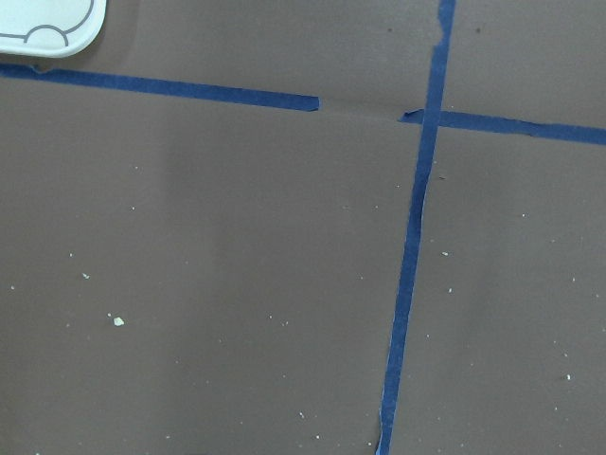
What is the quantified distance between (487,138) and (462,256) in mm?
76

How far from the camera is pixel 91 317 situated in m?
0.301

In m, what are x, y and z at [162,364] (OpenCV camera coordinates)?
(-0.096, 0.094, 0.297)

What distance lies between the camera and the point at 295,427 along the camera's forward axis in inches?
11.44

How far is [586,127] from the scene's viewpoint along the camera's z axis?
0.890 feet

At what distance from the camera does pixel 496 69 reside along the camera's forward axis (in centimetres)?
27.5

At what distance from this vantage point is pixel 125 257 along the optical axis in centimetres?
29.8

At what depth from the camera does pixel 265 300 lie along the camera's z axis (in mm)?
291

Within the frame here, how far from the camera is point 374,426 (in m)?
0.286

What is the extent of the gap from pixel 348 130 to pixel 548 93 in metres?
0.126

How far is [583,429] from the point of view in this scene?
0.906ft

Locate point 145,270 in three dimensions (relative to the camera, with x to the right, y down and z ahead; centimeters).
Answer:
(-10.8, 3.0, 29.7)

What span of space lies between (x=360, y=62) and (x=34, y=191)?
23.7 centimetres

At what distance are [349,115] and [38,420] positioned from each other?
30.0 centimetres

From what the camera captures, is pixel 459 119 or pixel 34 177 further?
pixel 34 177

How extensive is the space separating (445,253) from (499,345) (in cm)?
6.8

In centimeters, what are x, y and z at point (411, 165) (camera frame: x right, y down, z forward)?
(6.9, -3.9, 28.0)

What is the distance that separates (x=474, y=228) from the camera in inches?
10.96

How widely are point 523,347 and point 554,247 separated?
0.066 metres

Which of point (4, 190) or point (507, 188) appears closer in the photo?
point (507, 188)

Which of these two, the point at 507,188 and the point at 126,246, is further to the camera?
the point at 126,246
